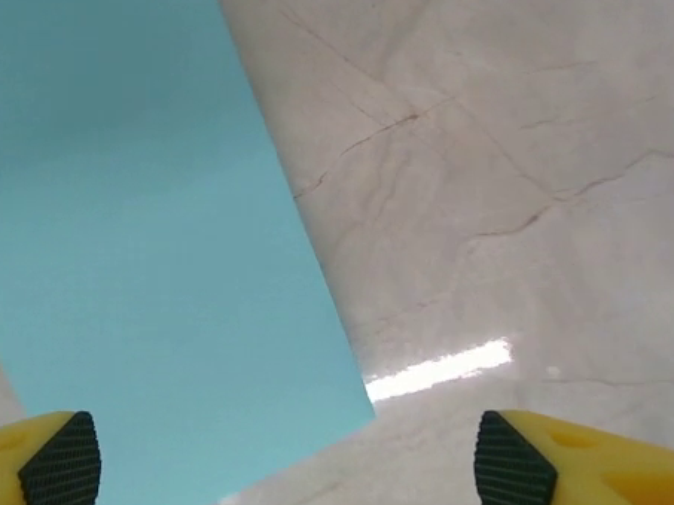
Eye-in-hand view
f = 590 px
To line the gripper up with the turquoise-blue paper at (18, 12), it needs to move 2.8 in left.
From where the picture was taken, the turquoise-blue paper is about 6.2 in away.
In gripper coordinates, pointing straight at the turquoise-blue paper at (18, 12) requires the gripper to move up.
